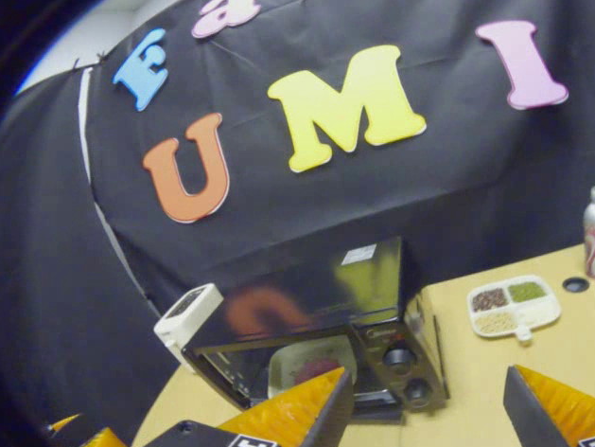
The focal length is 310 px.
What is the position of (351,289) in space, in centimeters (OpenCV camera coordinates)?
(6.5, 9.2, 36.2)

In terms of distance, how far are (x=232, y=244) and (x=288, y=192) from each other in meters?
0.252

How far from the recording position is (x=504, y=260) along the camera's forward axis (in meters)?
0.590

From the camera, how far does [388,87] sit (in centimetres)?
60.9

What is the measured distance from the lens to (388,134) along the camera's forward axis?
25.13 inches

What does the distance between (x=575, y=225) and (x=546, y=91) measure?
1.266ft

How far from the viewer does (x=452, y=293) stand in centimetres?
54.7

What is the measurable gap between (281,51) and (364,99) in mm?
295

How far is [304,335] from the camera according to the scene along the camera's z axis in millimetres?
318

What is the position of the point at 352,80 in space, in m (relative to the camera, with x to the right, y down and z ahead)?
(0.093, -0.382, 0.638)

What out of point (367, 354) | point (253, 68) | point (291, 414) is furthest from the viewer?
point (253, 68)

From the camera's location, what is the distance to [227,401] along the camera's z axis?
41.6 centimetres

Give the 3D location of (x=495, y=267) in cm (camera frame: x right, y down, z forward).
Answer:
(47.0, 11.7, 60.4)

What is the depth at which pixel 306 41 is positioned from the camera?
0.655 metres

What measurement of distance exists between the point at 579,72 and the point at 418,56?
1.285ft

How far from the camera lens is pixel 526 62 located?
44.4 centimetres

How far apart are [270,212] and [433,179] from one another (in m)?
0.422

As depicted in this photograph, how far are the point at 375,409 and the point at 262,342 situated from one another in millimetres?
180

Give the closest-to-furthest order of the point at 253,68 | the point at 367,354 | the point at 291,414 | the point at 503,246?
the point at 291,414
the point at 367,354
the point at 503,246
the point at 253,68

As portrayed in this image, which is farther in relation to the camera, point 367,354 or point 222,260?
point 222,260

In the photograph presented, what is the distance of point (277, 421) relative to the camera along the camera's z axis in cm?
9.4

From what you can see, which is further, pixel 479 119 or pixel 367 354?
pixel 479 119

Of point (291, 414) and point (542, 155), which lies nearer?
point (291, 414)
